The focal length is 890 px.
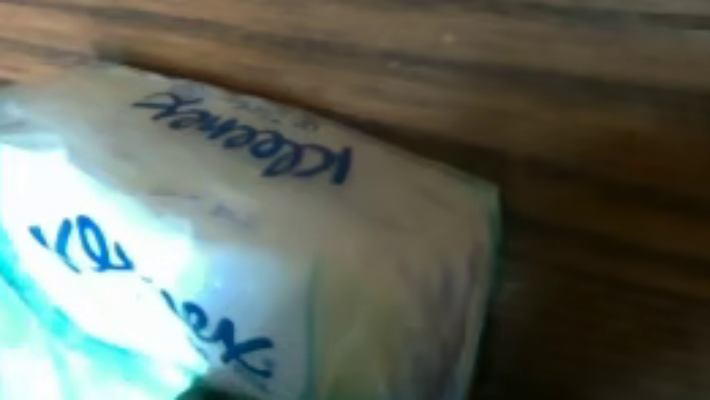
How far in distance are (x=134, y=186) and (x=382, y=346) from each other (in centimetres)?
2.8

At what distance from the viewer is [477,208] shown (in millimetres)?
86

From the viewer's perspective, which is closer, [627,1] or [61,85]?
[627,1]

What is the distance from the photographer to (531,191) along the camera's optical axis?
0.283ft

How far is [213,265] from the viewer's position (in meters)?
0.080

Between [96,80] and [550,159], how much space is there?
0.052 metres

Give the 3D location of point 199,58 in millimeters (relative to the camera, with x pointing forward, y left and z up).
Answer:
(99, 17, 16)

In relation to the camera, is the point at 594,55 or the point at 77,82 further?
the point at 77,82

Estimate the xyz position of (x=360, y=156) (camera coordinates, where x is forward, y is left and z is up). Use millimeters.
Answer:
(89, -1, 4)

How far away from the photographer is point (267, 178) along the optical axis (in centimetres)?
8.5

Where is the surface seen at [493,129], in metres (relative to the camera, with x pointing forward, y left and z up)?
(0.085, -0.013, 0.007)

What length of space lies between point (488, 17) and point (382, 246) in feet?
0.075

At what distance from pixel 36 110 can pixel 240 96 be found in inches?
0.86

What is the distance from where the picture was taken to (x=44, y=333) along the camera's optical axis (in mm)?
100

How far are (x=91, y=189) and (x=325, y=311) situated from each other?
27 mm

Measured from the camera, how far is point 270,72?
9.5 centimetres

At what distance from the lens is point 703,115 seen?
0.245 ft

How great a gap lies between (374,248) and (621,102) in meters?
0.026

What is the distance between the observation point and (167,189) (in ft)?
0.277

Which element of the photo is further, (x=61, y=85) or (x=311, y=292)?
(x=61, y=85)

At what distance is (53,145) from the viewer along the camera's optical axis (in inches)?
3.53
